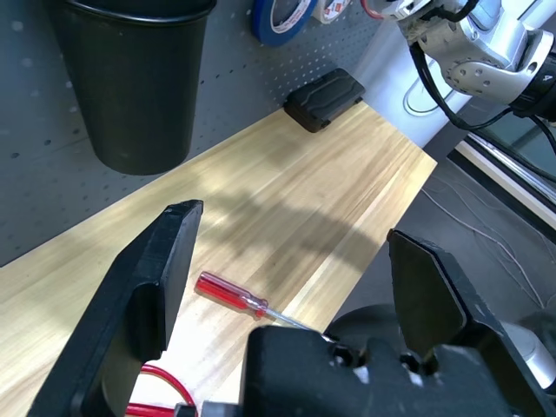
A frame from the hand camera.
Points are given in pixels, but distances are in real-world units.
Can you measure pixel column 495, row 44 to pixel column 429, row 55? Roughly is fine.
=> approximately 5 cm
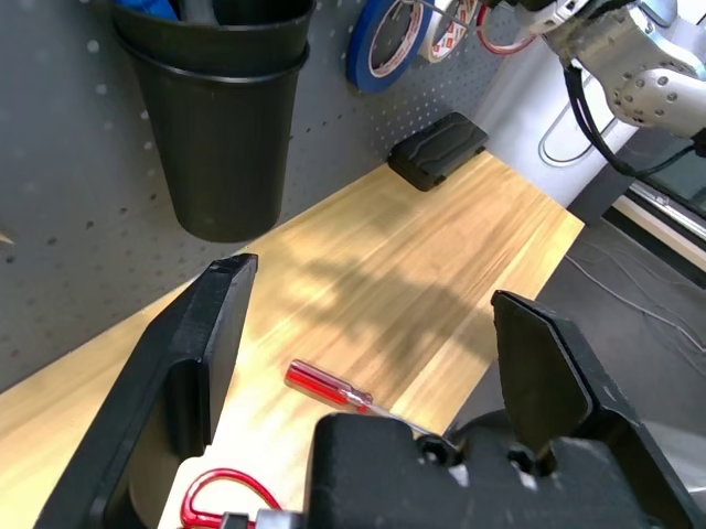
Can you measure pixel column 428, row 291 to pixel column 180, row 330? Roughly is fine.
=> approximately 47 cm
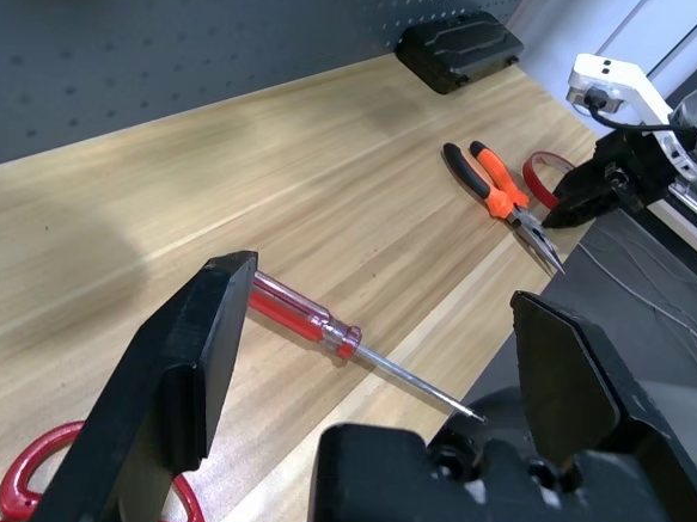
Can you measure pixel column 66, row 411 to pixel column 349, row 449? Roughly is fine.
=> approximately 22 cm
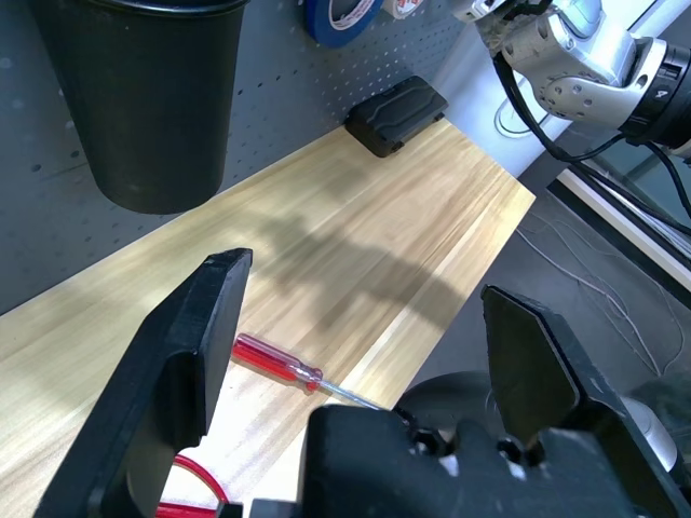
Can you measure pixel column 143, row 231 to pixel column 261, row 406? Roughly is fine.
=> approximately 19 cm
